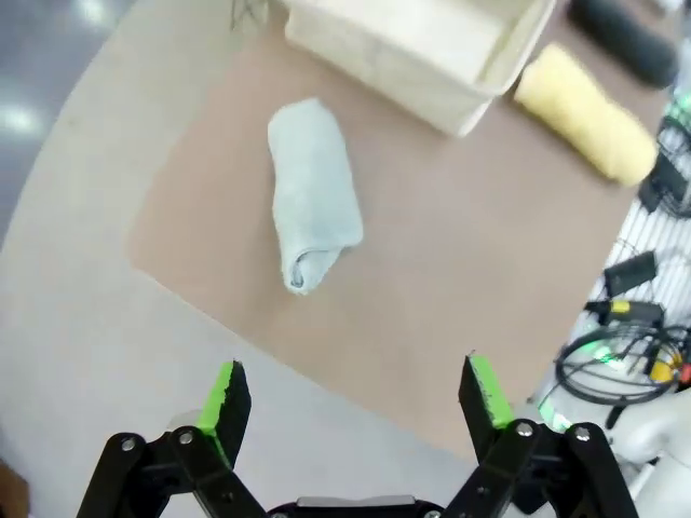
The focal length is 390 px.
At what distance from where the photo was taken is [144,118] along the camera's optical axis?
128.9 cm

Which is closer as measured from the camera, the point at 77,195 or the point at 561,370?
the point at 561,370

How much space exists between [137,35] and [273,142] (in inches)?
54.90

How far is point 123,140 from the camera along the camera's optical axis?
50.94 inches

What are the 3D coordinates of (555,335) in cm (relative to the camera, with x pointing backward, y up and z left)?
(-49.7, -10.2, -30.2)

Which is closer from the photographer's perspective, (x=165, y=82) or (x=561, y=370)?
(x=561, y=370)

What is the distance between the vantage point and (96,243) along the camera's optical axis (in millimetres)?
1329

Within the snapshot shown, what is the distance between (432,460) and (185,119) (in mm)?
1662

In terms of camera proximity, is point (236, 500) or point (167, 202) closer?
point (236, 500)

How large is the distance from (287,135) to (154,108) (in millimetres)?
1187

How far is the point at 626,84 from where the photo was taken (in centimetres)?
47.1

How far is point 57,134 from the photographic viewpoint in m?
1.287

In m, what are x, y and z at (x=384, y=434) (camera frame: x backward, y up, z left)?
(-1.438, -0.672, -0.161)

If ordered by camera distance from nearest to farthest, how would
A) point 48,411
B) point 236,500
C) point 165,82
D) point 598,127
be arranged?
point 236,500
point 598,127
point 165,82
point 48,411

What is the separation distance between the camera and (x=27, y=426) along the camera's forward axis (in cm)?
139.6

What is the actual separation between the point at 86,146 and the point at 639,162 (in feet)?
5.650

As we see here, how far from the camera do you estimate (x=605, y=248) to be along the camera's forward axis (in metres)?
0.488

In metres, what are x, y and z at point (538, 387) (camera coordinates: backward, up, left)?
(-0.643, -0.231, -0.362)

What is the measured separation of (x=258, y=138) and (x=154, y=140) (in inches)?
42.07

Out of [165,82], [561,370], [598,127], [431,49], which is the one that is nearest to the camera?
[598,127]

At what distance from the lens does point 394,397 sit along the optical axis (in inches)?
19.72

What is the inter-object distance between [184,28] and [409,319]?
1.457 metres

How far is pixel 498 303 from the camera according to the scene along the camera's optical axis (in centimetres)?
49.0
